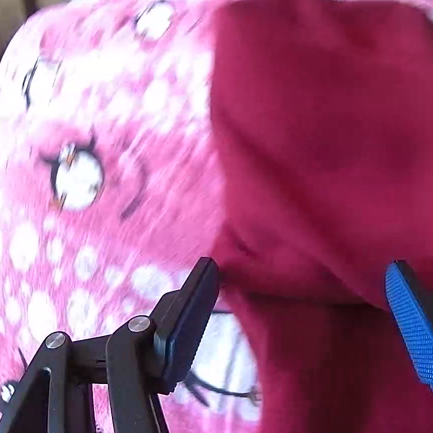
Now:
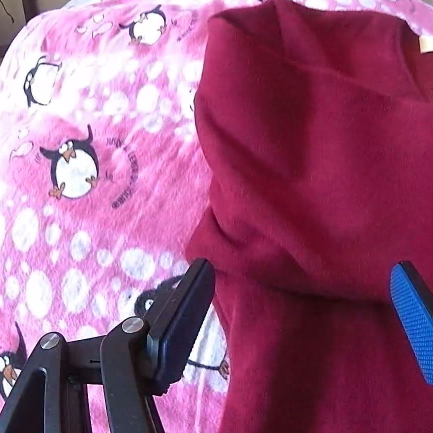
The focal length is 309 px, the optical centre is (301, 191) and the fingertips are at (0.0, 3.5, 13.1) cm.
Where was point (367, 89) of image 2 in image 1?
[389, 81]
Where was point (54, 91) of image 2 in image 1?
[54, 92]
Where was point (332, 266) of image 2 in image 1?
[352, 270]
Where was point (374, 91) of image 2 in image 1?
[397, 83]
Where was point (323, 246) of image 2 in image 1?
[342, 249]
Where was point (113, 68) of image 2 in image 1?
[117, 65]
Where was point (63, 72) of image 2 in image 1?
[63, 72]
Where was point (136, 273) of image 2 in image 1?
[151, 293]
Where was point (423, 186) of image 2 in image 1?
out of view
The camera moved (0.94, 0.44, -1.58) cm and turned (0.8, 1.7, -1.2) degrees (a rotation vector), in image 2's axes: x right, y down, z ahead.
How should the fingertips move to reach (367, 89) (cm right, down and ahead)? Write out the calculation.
In image 1: (389, 81)
Lens distortion: too large to triangulate
Estimated depth: about 18.7 cm
Right of the camera: about 4.2 cm
Down from the camera: about -6.5 cm
Offset = (right, down, depth) - fingertips = (4.2, -6.5, 18.7) - (0.0, 3.5, 13.1) = (4.2, -10.0, 5.6) cm
If I closed now, would that point be between the fingertips? no
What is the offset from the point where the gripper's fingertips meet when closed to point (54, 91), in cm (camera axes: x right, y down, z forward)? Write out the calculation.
In image 1: (54, 92)
Lens distortion: too large to triangulate
Estimated depth: about 18.5 cm
Right of the camera: about -20.5 cm
Down from the camera: about -8.3 cm
Offset = (right, down, depth) - fingertips = (-20.5, -8.3, 18.5) - (0.0, 3.5, 13.1) = (-20.5, -11.8, 5.4) cm
If I closed now, would that point be between the fingertips? no
